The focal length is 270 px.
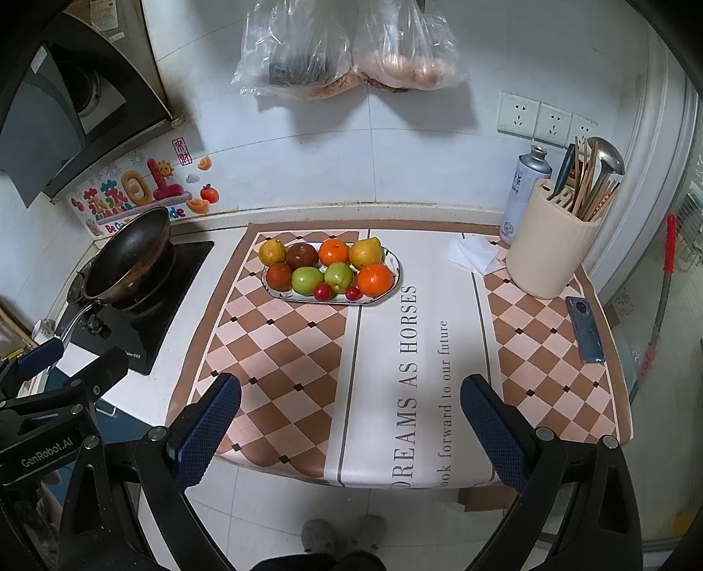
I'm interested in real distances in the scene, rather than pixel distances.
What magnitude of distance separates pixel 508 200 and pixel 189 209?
0.859m

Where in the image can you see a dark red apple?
[302,254]

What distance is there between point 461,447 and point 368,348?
0.222m

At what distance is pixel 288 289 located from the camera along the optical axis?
1.707 ft

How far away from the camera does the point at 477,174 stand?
51.5 centimetres

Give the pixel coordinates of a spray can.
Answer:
[525,193]

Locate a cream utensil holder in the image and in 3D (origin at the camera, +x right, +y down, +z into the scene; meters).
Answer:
(549, 245), at (0.352, -0.092, 0.375)

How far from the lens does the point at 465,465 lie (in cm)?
30.9

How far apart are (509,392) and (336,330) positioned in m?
0.318

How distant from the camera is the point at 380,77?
33.0 centimetres

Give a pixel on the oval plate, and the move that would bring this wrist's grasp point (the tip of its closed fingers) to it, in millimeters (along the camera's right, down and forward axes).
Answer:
(393, 263), offset (86, -105, 394)

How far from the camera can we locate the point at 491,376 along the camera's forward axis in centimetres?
38.7

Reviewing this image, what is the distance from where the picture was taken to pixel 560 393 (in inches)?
13.42

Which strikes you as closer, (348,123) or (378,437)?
(378,437)

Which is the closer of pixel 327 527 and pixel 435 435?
pixel 435 435

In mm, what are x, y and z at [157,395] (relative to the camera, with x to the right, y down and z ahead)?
(-384, 194, 418)

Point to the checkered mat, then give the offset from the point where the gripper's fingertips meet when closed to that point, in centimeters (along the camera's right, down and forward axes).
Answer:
(281, 352), offset (-11.8, 5.7, 32.9)

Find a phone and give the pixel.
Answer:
(585, 327)

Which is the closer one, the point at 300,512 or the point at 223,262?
the point at 223,262

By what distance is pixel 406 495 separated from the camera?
2.845 ft

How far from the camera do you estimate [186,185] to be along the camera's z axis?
1.997ft

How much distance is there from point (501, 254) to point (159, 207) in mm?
866

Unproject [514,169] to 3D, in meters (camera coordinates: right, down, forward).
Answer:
(0.373, -0.290, 0.480)
